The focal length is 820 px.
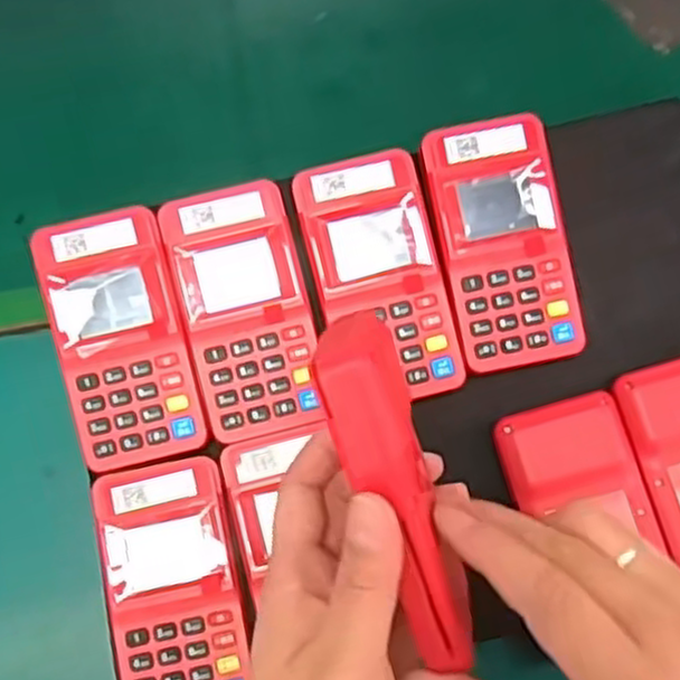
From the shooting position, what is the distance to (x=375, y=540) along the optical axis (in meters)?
0.250

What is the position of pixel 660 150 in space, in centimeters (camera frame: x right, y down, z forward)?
(17.2, -10.1, 44.9)

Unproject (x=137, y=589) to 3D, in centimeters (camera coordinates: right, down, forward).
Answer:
(-9.6, 11.8, 38.1)

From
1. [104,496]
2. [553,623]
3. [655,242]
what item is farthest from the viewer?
[655,242]

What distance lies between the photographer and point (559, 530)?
0.908 ft

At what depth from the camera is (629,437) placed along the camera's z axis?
0.400 m

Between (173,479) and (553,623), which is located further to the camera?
(173,479)

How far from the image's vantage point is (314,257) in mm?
413

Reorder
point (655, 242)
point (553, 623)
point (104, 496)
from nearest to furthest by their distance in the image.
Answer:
point (553, 623)
point (104, 496)
point (655, 242)

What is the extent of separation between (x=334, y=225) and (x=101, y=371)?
136 millimetres

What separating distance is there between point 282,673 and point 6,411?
0.277m

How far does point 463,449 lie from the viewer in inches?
16.10

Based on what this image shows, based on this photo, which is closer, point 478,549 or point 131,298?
point 478,549

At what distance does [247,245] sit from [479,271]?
0.116 m

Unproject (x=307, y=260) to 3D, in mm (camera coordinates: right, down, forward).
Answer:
(-16, -39, 412)

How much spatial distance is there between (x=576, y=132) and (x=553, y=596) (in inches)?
11.07

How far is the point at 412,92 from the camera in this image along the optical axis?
0.472 meters

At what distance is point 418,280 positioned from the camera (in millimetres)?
413

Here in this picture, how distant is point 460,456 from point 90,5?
0.701 metres

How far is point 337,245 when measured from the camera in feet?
1.359

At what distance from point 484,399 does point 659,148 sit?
6.66 inches

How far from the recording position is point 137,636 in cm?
37.8
